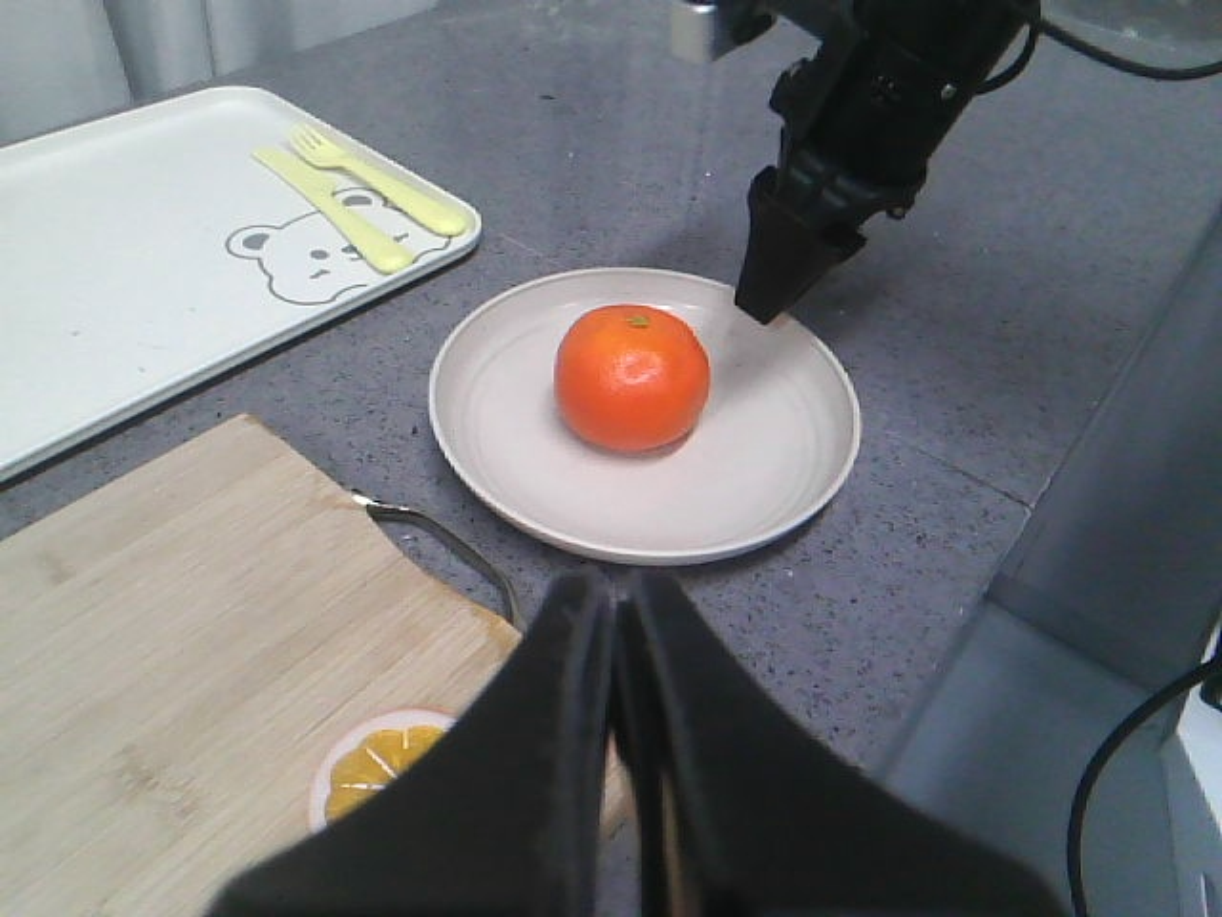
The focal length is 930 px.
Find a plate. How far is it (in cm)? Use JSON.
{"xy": [770, 449], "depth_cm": 44.5}
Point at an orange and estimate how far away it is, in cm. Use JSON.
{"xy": [631, 381], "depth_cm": 40.3}
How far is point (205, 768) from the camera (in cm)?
29.8
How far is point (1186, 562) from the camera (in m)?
1.186
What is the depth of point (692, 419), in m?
0.425
